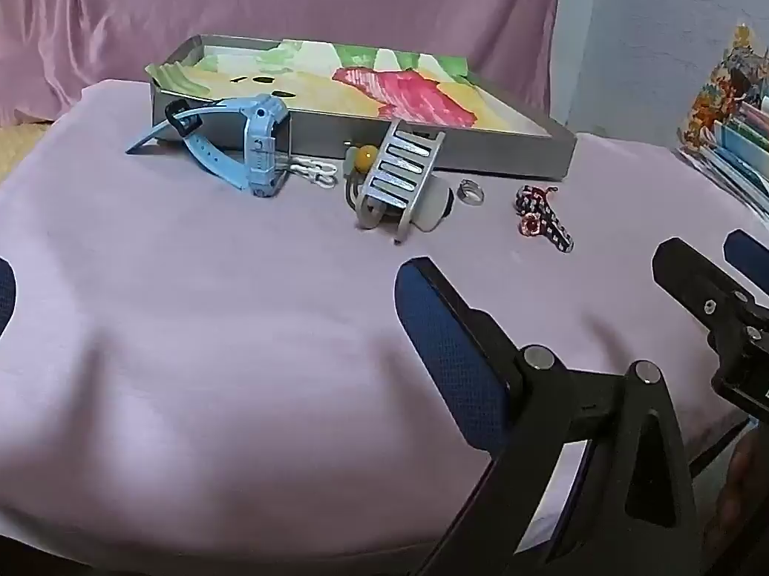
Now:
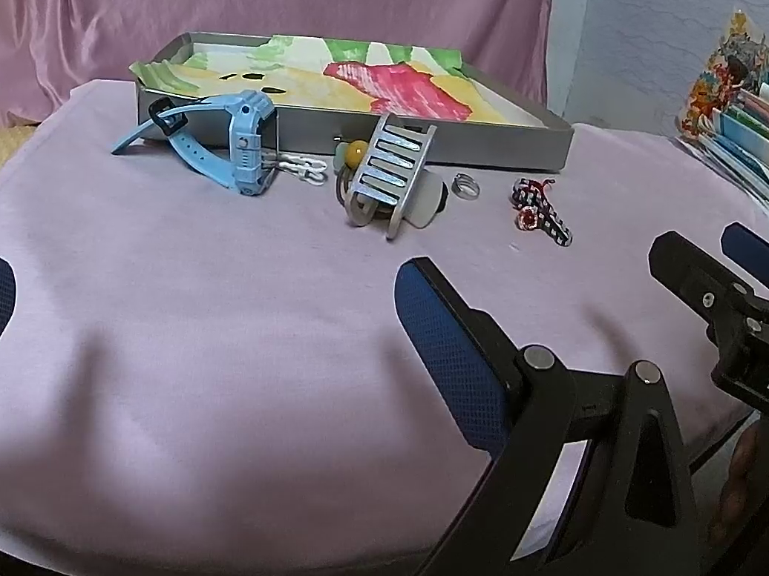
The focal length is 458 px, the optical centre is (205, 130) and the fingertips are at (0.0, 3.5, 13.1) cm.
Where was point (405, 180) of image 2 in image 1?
[414, 184]
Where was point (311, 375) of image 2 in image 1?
[321, 372]
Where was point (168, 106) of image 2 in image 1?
[184, 107]
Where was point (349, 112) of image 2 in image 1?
[359, 117]
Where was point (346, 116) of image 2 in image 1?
[356, 121]
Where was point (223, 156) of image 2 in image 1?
[237, 157]
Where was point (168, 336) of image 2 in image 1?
[183, 333]
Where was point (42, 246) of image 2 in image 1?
[59, 243]
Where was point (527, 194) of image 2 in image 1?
[530, 201]
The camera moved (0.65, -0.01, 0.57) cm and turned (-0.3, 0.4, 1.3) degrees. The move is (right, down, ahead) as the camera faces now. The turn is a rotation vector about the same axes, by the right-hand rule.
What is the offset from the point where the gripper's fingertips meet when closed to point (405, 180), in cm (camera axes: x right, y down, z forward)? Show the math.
In image 1: (414, 184)
Lens distortion: too large to triangulate
Depth ≈ 20.4 cm
Right of the camera ≈ 9.6 cm
Down from the camera ≈ 2.4 cm
From the fingertips = (right, down, depth) − fingertips = (9.6, 2.4, 20.4) − (0.0, 3.5, 13.1) = (9.6, -1.1, 7.3) cm
Between the fingers? no
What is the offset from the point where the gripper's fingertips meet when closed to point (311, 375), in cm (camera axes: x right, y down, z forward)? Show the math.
In image 1: (321, 372)
Lens distortion: too large to triangulate
Depth ≈ 14.3 cm
Right of the camera ≈ 3.8 cm
Down from the camera ≈ 8.7 cm
From the fingertips = (right, down, depth) − fingertips = (3.8, 8.7, 14.3) − (0.0, 3.5, 13.1) = (3.8, 5.2, 1.2) cm
Between the fingers? no
